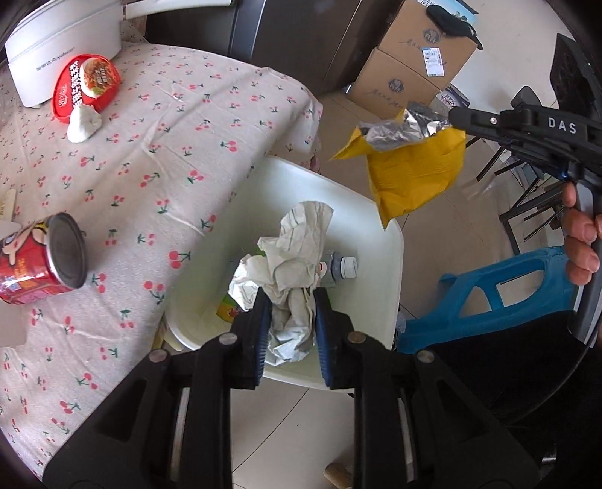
the spot at pixel (260, 154) depth estimate: 202 millimeters
the spot at pixel (260, 293) or the spot at pixel (360, 259) in front: The spot at pixel (260, 293)
the spot at pixel (481, 296) ↔ the spot at pixel (260, 293) distance: 910 millimeters
d(the spot at pixel (360, 259), the spot at pixel (327, 399)): 315 millimeters
camera range to the spot at pixel (321, 332): 88 millimeters
distance the spot at pixel (260, 154) to the spot at pixel (321, 332): 166 millimeters
